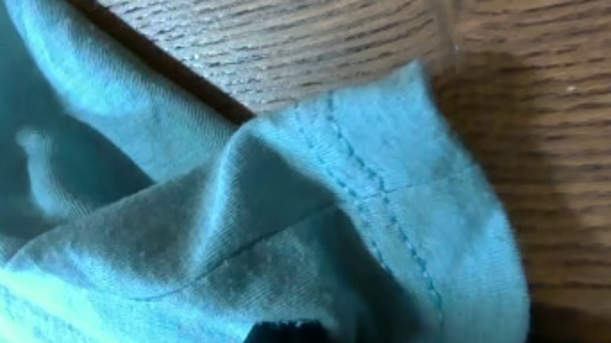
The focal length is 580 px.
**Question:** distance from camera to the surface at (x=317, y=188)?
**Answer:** It's about 9.6 centimetres away.

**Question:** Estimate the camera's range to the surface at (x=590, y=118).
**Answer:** About 8.2 centimetres from the camera.

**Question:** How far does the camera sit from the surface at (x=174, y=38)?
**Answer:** 11.0 centimetres.

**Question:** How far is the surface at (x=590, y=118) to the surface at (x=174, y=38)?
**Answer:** Looks like 7.4 centimetres.

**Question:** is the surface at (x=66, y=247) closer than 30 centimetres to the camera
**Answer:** yes

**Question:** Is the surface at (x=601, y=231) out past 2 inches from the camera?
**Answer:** yes

